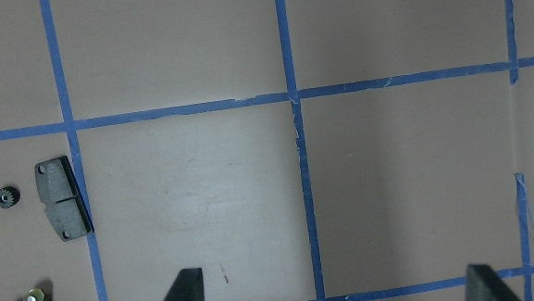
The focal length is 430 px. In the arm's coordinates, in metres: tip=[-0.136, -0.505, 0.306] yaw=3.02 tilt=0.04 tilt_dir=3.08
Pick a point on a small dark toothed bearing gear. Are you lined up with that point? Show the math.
Small dark toothed bearing gear: pixel (9, 193)
Where the gripper would land: (298, 144)
Gap right in the image ≈ -0.306 m
Gap up in the image ≈ -0.046 m
Image right, in the arm's axes = (cos(yaw), sin(yaw)) = (cos(3.02), sin(3.02)) = (-0.993, 0.121)
Image up, in the arm's axes = (-sin(yaw), cos(yaw)) = (-0.121, -0.993)
Move = gap right × image right + gap up × image up = -0.306 × (-0.993, 0.121) + (-0.046) × (-0.121, -0.993) = (0.309, 0.009) m
Target = tip + move = (-0.136, -0.505) + (0.309, 0.009) = (0.173, -0.496) m
Distance to move = √(0.309² + 0.009²) = 0.309 m
Lined up (within 0.02 m)? 0.309 ≥ 0.02, so no
